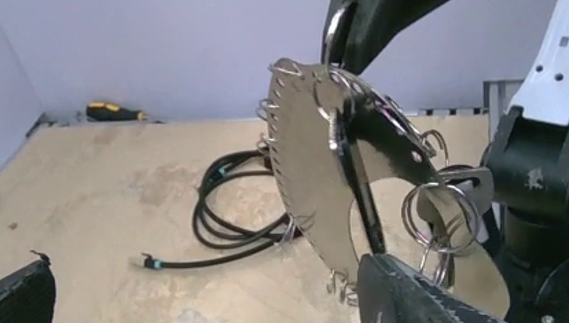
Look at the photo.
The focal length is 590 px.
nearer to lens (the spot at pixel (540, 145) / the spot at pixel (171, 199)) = spot at pixel (540, 145)
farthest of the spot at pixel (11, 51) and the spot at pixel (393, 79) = spot at pixel (11, 51)
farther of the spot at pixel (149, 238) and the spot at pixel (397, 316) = spot at pixel (149, 238)
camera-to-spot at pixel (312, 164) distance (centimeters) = 20
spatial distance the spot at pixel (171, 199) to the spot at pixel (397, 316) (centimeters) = 65
